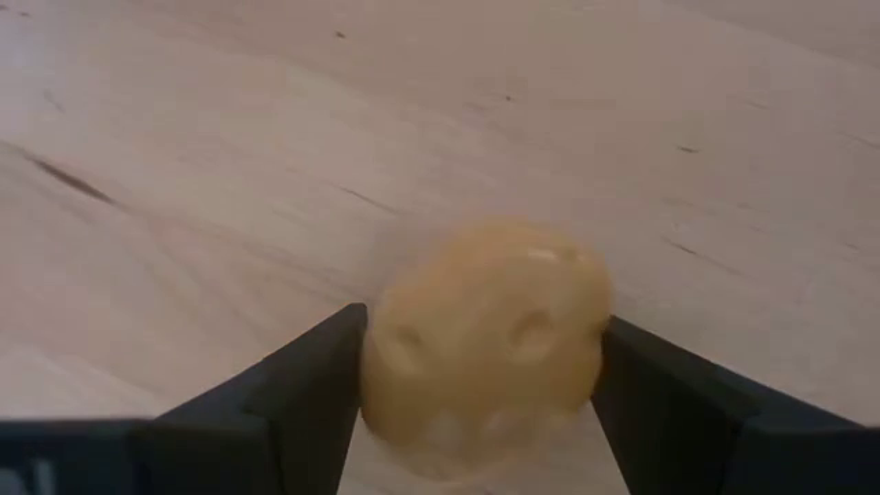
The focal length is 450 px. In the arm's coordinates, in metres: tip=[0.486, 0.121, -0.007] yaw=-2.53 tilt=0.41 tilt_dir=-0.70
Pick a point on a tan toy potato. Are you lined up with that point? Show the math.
Tan toy potato: pixel (484, 337)
Going straight down, the gripper lands at: (483, 322)
Offset right in the image: about 0.001 m
Offset up in the image: about -0.001 m
Image right, in the arm's axes = (cos(yaw), sin(yaw)) = (cos(-2.53), sin(-2.53)) = (-0.819, -0.574)
Image up, in the arm's axes = (-sin(yaw), cos(yaw)) = (0.574, -0.819)
Move = offset right * image right + offset up * image up = 0.001 * (-0.819, -0.574) + (-0.001) * (0.574, -0.819) = (-0.001, 0.000) m
Target = tip + move = (0.486, 0.121) + (-0.001, 0.000) = (0.485, 0.121) m
Distance to move = sqrt((-0.001)^2 + 0.000^2) = 0.001 m
Lined up (within 0.02 m)? 0.001 < 0.02, so yes
